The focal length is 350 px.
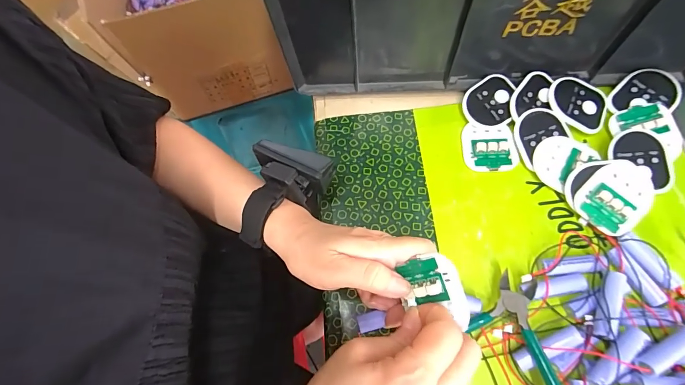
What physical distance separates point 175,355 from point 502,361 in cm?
23.4

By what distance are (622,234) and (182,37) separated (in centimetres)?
60.1

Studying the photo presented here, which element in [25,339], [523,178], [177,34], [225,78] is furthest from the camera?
[225,78]

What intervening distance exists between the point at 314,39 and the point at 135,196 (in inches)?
8.25

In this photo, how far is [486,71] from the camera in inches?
14.16

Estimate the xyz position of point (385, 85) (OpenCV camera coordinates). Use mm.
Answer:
(46, -113, 370)

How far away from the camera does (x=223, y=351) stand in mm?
294

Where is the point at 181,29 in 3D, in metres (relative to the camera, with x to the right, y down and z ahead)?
(-0.242, -0.244, 0.525)

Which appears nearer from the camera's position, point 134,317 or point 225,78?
point 134,317

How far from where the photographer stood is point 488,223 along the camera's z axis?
0.32m

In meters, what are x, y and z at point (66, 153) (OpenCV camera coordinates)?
(-0.142, -0.020, 0.180)

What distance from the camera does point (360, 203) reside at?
331 mm

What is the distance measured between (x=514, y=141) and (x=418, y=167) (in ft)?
0.31

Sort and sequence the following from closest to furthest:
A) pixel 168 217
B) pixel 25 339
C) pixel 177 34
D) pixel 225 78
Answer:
pixel 25 339, pixel 168 217, pixel 177 34, pixel 225 78

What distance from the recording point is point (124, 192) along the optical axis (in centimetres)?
19.9

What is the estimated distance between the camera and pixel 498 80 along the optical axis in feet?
1.17

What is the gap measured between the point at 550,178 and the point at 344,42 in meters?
0.23

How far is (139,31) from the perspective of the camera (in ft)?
1.69

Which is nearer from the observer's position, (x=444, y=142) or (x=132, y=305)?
(x=132, y=305)

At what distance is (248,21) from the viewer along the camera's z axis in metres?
0.54

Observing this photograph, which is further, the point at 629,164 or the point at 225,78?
the point at 225,78

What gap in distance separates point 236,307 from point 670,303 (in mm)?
353

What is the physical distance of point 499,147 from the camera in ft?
1.09
